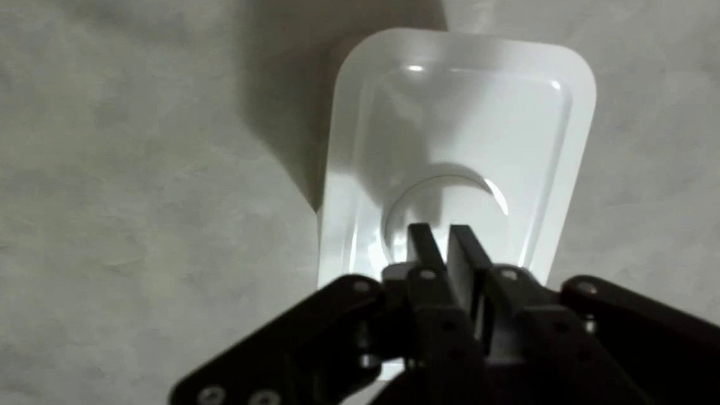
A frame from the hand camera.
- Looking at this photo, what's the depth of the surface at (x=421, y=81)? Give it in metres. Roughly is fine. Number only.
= 0.18
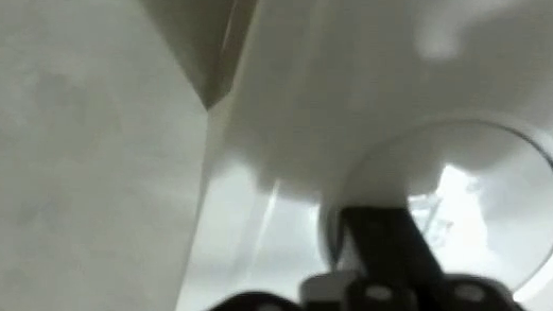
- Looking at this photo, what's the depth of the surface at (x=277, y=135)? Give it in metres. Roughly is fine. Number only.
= 0.16
